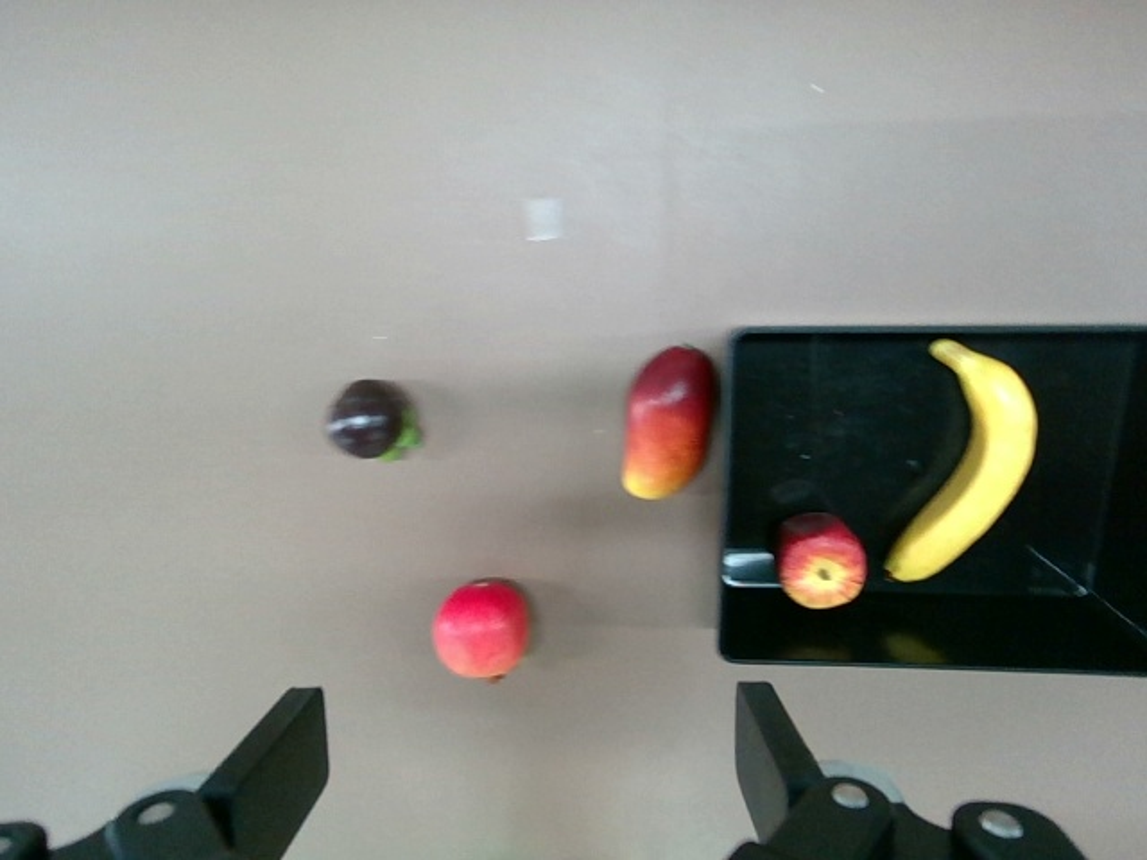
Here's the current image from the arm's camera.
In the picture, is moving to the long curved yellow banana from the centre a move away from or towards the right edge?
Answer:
Towards.
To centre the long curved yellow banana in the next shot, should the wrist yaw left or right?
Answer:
Right.
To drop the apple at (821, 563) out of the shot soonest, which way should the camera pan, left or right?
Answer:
Left.
